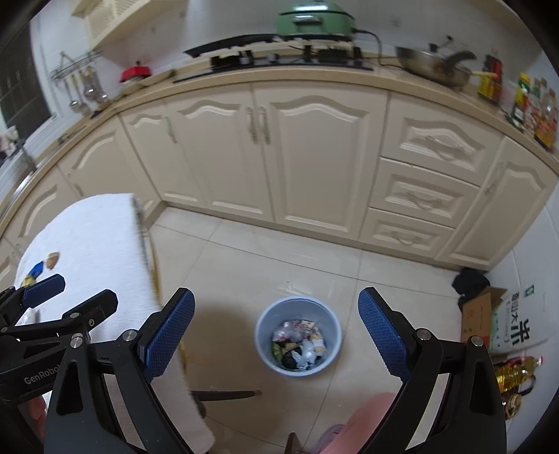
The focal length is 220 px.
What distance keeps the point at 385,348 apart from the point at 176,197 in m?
1.293

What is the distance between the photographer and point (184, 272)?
3.280 ft

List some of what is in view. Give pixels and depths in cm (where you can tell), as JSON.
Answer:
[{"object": "cardboard box", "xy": [479, 314]}, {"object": "chair leg", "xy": [227, 394], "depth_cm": 45.4}, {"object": "green pot", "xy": [314, 17]}, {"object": "light blue trash bin", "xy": [298, 335], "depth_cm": 68.5}]

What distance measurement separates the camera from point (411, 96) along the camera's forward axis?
1.273 feet

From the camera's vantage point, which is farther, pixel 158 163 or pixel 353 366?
pixel 158 163

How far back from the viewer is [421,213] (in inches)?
25.98

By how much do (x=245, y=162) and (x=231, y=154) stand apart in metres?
0.063

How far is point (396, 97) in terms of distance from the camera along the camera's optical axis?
0.412m

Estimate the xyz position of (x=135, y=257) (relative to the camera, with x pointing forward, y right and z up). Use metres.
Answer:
(0.202, -0.154, -0.031)

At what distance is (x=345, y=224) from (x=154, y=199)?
1.116 m

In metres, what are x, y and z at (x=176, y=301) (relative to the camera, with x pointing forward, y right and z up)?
(0.094, -0.048, -0.035)

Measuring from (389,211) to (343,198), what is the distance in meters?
0.183

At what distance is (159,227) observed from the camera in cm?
121.4

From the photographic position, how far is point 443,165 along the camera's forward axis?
0.486m

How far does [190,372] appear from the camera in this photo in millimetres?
689

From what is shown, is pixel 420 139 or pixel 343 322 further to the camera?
pixel 343 322

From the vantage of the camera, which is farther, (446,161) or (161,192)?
(161,192)

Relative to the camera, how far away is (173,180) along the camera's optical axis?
41.89 inches
